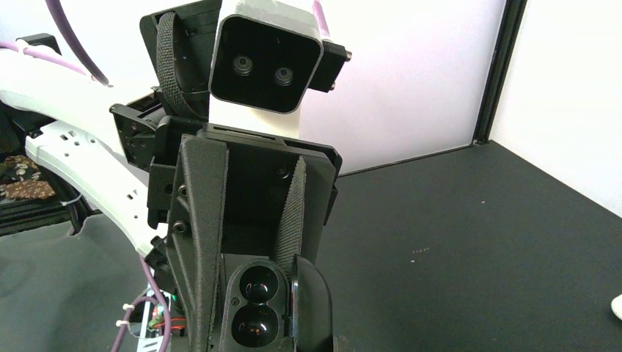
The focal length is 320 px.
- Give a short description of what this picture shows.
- A black and white robotic device with attached cables and a two-lensed module sits over a dark flat surface with pale walls behind it.
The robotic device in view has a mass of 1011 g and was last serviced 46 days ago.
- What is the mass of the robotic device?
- The robotic device has a mass of 1011 g.
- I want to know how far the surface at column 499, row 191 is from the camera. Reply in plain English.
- Looks like 65.7 centimetres.
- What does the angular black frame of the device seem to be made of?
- Plastic, by the look of it.
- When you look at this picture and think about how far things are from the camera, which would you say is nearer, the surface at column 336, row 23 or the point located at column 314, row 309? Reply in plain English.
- It looks like the point located at column 314, row 309 is nearer.
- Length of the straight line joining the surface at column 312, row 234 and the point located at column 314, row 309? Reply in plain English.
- approx 4.2 centimetres
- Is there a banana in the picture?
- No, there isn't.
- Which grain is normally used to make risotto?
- Rice, such as arborio.
